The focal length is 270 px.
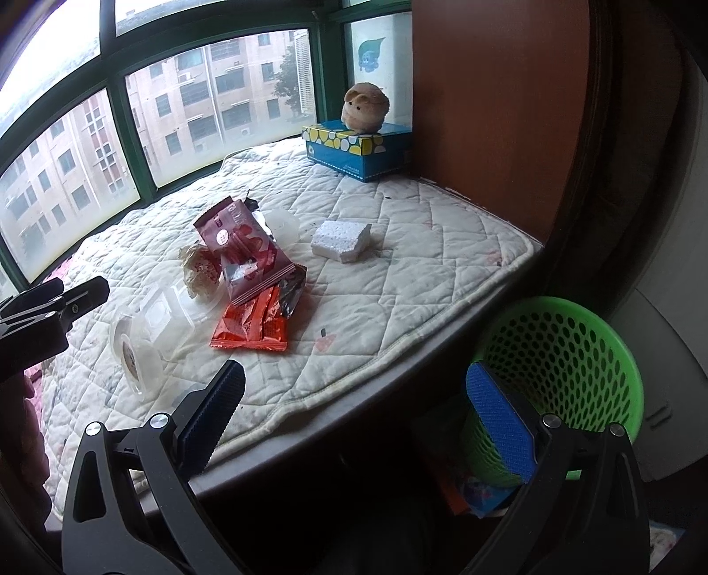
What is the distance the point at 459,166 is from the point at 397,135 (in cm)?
13.5

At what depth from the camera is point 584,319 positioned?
30.7 cm

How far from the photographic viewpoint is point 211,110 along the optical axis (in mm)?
578

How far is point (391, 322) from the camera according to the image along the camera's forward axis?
26.0cm

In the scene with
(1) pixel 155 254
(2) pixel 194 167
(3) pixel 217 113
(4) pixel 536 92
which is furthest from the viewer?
(2) pixel 194 167

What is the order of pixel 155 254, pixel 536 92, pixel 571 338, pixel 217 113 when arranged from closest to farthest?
pixel 536 92, pixel 571 338, pixel 155 254, pixel 217 113

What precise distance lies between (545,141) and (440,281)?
9.59 inches

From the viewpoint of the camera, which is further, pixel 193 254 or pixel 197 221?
pixel 197 221

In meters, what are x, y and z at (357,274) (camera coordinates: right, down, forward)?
(0.001, -0.013, 0.311)

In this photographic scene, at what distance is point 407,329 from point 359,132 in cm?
37.7

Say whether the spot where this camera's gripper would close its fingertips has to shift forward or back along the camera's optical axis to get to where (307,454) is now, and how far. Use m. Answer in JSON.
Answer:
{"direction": "forward", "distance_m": 0.068}

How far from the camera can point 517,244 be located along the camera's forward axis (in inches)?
12.94

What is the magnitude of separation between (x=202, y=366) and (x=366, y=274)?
8.16 inches

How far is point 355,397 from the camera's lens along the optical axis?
217mm

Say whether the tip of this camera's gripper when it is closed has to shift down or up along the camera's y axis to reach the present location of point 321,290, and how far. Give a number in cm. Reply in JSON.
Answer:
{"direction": "up", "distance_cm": 3.1}

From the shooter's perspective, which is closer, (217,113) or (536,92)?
(536,92)

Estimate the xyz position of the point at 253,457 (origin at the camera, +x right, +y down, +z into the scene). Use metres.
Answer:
(-0.084, 0.140, 0.179)

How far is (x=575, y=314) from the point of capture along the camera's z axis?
12.52 inches

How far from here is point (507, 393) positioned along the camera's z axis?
0.080 m

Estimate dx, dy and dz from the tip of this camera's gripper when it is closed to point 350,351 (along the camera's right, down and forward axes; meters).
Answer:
(-0.006, 0.023, 0.113)

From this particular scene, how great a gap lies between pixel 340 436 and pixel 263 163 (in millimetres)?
656

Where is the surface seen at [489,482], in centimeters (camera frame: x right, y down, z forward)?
(22.6, 33.4, 33.2)

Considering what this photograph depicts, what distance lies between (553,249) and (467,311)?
0.221m

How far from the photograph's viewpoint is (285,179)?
21.12 inches

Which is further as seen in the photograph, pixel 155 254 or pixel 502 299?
pixel 155 254

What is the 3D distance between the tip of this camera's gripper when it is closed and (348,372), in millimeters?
107

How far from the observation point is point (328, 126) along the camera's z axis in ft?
1.716
